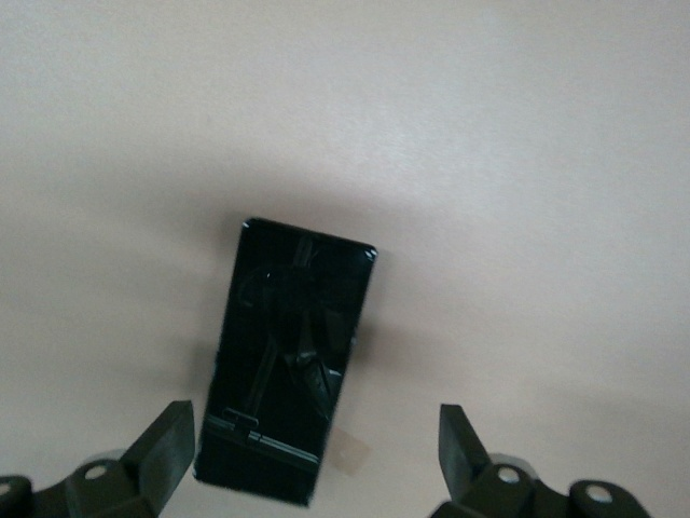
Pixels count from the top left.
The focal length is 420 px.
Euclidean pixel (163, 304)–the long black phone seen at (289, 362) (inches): 3.1
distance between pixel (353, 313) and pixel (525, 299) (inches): 3.9
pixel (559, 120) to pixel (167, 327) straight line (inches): 9.5
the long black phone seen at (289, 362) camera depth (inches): 8.6
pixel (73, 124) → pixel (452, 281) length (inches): 8.6
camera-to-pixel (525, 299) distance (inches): 9.2
